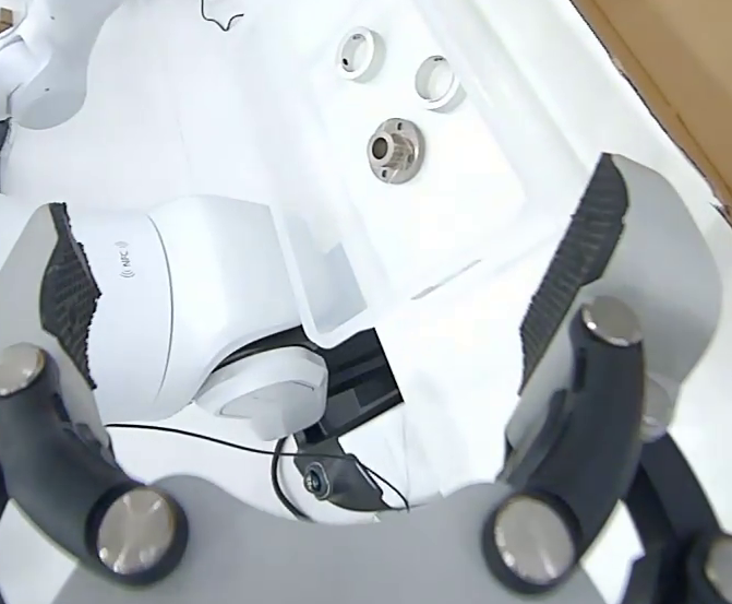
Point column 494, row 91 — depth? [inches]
14.5
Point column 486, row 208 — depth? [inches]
15.2
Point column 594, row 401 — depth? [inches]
3.0
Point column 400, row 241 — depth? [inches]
17.5
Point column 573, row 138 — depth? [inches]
13.1
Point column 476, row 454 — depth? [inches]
16.3
